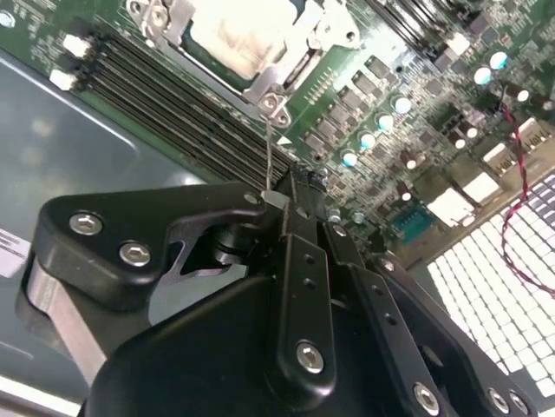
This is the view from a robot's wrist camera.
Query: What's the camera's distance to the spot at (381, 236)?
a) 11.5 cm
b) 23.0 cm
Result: b)
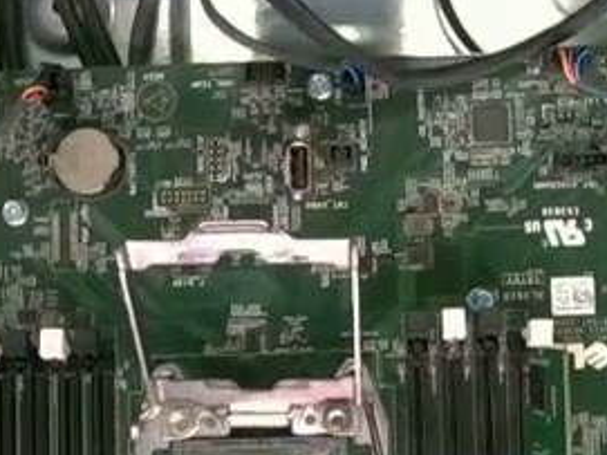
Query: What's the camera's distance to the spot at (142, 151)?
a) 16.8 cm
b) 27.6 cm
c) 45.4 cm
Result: b)
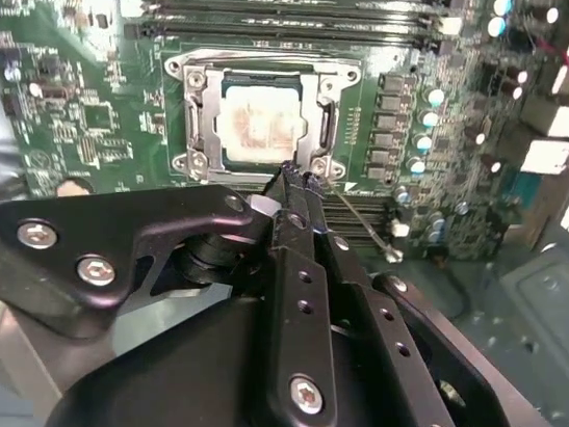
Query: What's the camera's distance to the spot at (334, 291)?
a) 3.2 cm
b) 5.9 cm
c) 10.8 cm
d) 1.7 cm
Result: c)
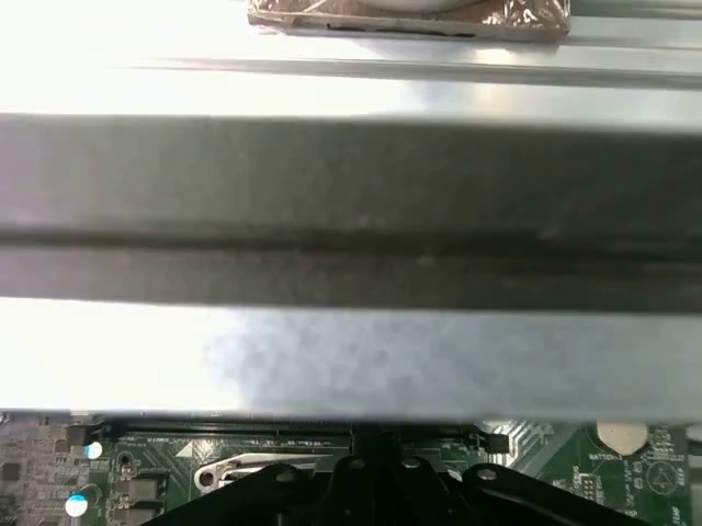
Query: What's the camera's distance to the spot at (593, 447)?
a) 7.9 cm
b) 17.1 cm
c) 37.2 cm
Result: b)
